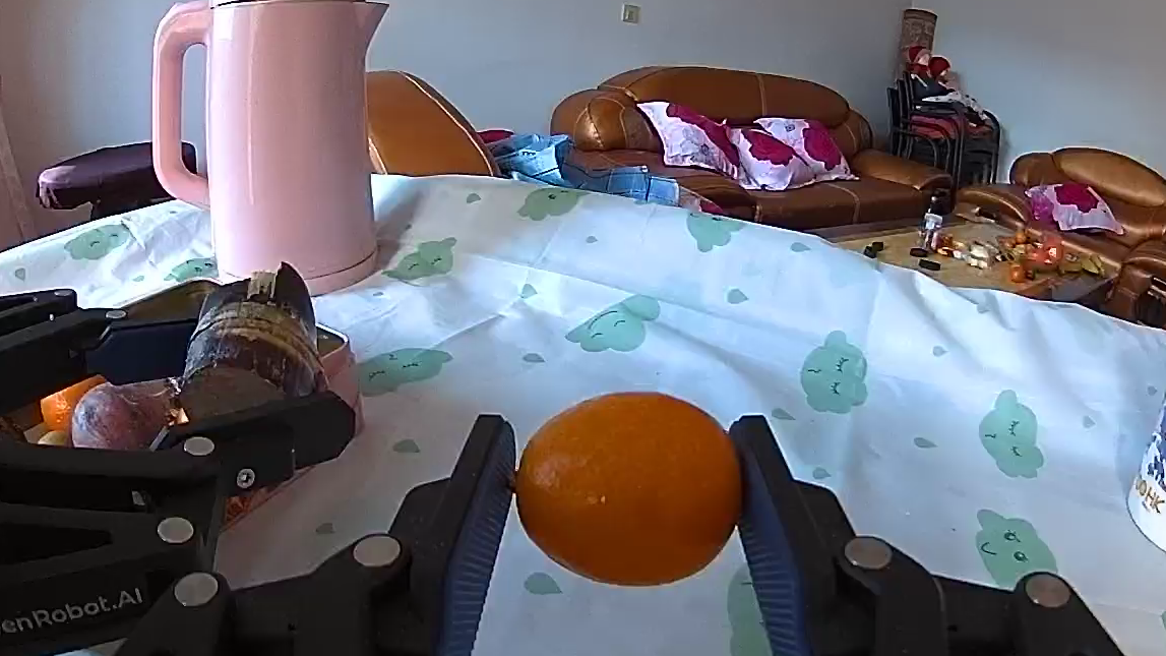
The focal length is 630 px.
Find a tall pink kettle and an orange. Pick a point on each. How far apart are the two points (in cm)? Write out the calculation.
Tall pink kettle: at (284, 191), depth ~ 40.2 cm
Orange: at (628, 481), depth ~ 9.6 cm
Difference across the image ~ 25.7 cm
Depth difference = 40.2 - 9.6 = 30.6 cm
Distance = sqrt(difference across the image**2 + depth difference**2) = sqrt(25.7**2 + 30.6**2) = 40.0 cm
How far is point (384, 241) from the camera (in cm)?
51.6
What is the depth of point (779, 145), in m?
2.817
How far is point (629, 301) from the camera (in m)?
0.429
